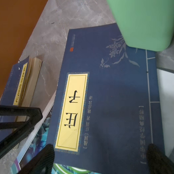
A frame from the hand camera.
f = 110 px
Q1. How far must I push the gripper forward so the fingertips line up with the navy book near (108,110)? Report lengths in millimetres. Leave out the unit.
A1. 45

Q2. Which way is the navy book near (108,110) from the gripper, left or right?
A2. right

